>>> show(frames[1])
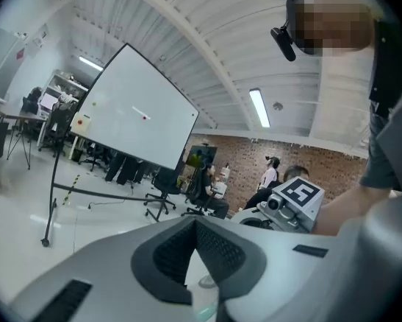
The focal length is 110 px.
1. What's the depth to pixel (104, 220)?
Its depth is about 0.98 m.
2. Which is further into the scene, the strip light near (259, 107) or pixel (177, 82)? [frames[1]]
Pixel (177, 82) is further.
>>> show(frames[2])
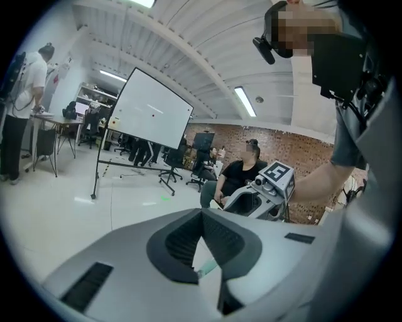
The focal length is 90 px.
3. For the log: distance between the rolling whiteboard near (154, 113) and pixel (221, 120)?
About 3.55 m apart.
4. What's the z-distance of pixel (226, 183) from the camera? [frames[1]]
The depth is 3.52 m.
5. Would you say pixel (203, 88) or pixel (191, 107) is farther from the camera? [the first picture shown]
Pixel (203, 88) is farther.
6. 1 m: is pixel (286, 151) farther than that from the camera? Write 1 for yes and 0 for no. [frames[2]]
1
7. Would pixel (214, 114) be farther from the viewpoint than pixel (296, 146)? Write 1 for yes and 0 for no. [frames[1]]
1
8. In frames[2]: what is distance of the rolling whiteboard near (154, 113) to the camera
About 1.29 m from the camera.
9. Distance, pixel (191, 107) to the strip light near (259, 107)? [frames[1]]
Around 1.53 m.
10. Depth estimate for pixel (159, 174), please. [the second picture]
Roughly 2.38 m from the viewpoint.
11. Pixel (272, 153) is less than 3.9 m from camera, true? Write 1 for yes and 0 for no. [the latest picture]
1
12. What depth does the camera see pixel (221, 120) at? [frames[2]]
Maybe 4.23 m.
